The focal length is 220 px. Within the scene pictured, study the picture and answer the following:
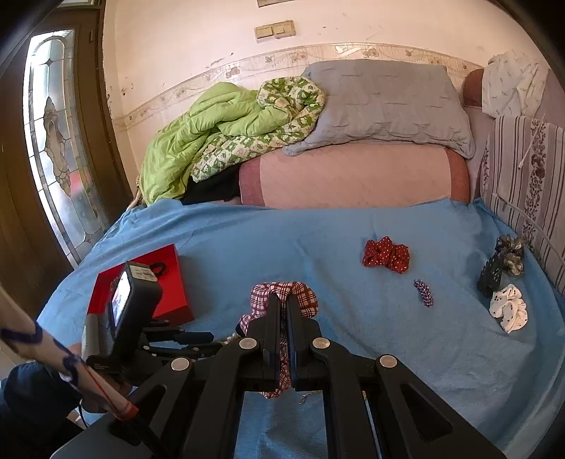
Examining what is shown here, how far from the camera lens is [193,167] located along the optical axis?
76.2 cm

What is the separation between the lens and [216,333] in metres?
0.303

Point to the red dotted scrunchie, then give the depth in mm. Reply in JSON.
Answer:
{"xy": [386, 254], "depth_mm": 351}

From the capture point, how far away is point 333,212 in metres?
0.604

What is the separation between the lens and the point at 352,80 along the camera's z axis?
535mm

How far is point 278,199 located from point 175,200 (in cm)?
39.9

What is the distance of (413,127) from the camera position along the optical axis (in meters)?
0.501

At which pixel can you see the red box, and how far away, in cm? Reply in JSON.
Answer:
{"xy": [169, 279], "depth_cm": 42.9}

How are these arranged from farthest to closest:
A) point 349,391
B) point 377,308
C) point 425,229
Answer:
point 425,229 > point 377,308 > point 349,391

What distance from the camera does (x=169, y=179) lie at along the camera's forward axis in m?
0.727

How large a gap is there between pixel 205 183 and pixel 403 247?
0.696m

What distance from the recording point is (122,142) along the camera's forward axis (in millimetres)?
980

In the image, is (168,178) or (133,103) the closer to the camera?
(168,178)

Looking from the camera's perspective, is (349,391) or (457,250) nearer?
(349,391)

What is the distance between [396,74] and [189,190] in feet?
2.949

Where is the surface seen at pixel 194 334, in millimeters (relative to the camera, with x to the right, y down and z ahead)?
(-116, 127, 266)

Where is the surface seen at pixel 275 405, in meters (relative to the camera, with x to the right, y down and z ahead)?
(-0.003, 0.185, 0.197)

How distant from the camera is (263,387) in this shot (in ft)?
0.203

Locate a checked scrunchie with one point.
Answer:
[282, 295]

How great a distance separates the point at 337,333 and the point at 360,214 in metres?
0.378
